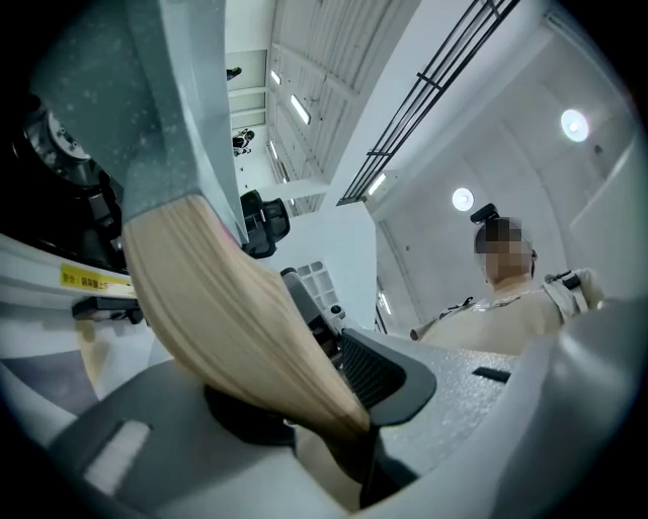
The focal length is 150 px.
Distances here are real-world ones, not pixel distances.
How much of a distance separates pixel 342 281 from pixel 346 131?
2721 mm

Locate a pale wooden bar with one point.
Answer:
(234, 314)

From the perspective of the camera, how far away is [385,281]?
7.024 m

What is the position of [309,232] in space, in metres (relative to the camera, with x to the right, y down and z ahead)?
(-0.303, -0.538, 3.298)

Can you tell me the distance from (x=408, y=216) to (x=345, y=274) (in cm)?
353.1

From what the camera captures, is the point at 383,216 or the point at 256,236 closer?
the point at 256,236

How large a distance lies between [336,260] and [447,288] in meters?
4.044

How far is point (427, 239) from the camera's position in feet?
14.829

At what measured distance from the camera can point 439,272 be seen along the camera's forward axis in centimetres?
436.0

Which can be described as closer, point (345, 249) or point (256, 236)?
point (256, 236)

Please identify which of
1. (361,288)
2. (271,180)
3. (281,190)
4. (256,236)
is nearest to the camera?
(256,236)

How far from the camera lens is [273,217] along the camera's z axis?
0.988m

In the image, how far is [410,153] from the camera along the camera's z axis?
283.8 cm

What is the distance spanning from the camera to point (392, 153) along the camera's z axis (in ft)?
8.325

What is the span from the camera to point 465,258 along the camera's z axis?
3.464 meters

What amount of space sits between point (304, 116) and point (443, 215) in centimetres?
441.6

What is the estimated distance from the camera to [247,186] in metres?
4.967

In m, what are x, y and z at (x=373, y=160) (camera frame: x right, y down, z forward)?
(0.974, -1.889, 2.623)
